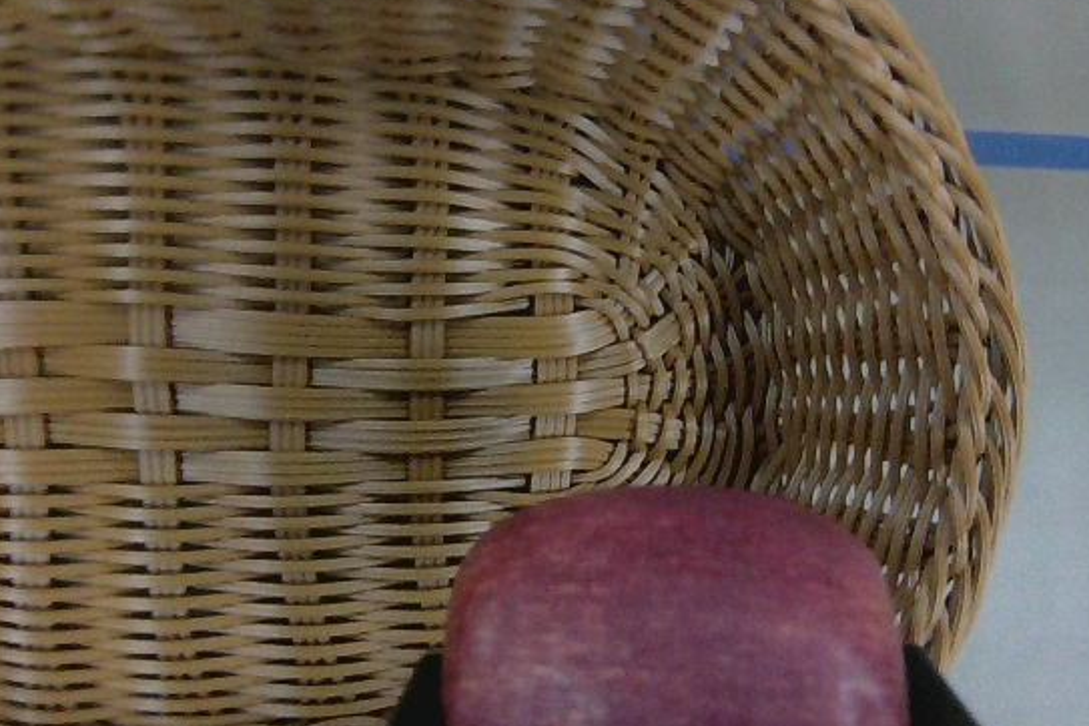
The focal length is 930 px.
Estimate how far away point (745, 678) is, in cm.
12.2
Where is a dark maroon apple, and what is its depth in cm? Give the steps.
Position in the image: (676, 656)
Endpoints: (446, 661), (901, 661)
Size in pixels = 901 − 446 = 455 px
True size ≈ 6.5 cm
Depth = focal length × true size / size in pixels = 930 × 6.5 / 455 = 13.3 cm
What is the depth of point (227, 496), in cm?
23.3
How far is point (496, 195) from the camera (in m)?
0.239
